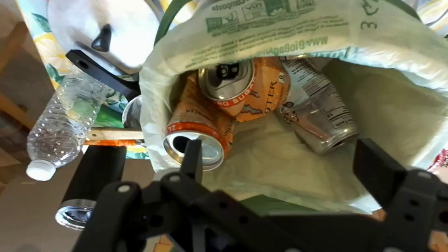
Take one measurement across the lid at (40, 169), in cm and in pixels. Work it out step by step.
Actual size ≈ 2.6 cm
Opposite edges: (37, 180), (44, 160)
Size in the image = √((44 - 37)² + (180 - 160)²) = 21 px
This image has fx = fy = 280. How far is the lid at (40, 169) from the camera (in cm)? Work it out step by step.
Depth = focal length · actual size / size in the image = 280 · 2.6 / 21 = 34.7 cm
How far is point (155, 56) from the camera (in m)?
0.217
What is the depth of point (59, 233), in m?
1.301
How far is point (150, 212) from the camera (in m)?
0.111
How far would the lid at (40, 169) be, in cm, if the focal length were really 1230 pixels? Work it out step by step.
Depth = focal length · actual size / size in the image = 1230 · 2.6 / 21 = 152.3 cm
